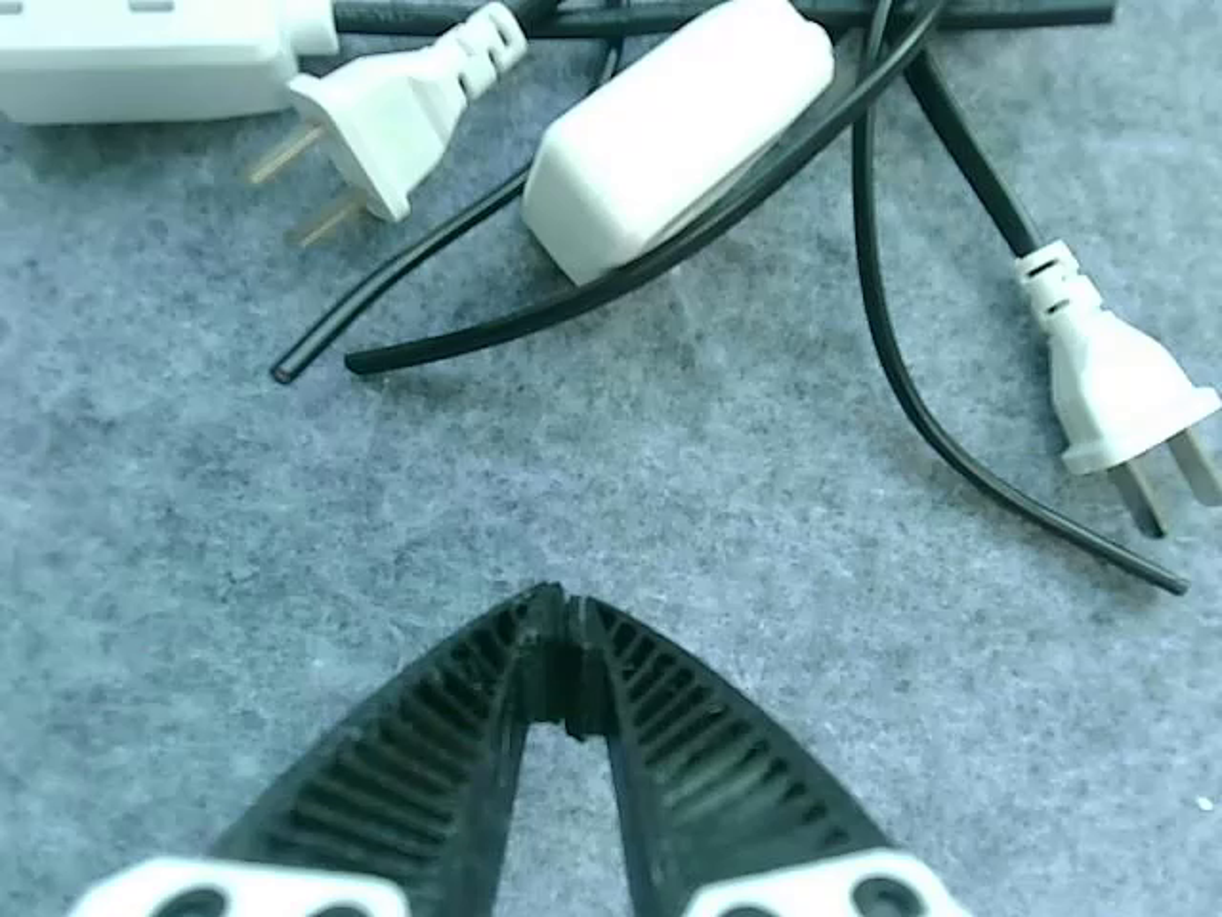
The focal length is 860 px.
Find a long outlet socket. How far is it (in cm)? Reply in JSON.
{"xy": [136, 46], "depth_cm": 14.0}
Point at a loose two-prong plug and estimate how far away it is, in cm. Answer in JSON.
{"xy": [392, 115], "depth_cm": 14.3}
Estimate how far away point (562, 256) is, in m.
0.136
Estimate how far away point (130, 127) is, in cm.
15.4
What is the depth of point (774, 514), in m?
0.151
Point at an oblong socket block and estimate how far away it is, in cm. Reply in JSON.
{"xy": [678, 125], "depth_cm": 12.5}
